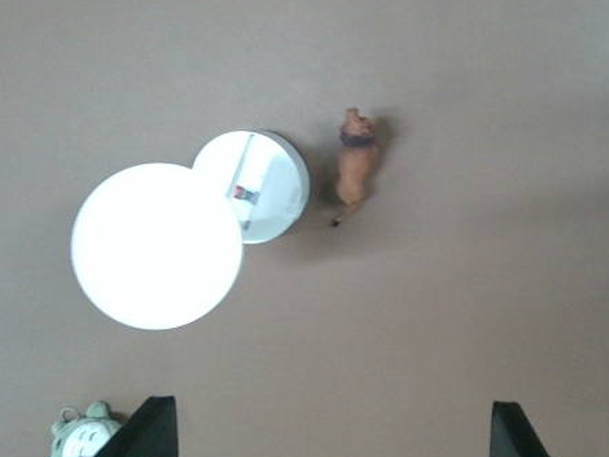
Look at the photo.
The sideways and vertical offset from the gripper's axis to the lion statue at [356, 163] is 0.002 meters left and 0.095 meters up.
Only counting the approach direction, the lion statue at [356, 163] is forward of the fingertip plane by 0.350 meters.
